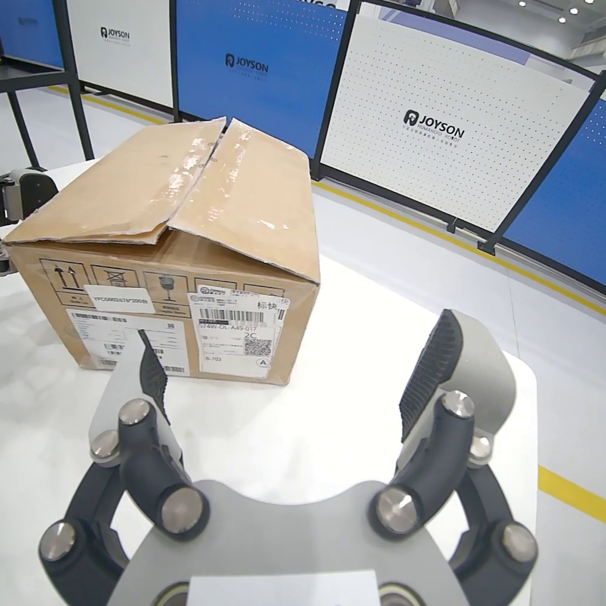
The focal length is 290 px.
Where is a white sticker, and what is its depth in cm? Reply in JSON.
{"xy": [108, 298], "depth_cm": 24.4}
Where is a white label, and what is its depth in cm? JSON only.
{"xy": [103, 333], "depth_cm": 27.6}
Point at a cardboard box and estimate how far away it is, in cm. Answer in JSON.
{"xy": [171, 256], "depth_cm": 22.7}
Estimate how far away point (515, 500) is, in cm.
30.2
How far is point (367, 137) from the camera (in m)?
2.139
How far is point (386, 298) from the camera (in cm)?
49.9
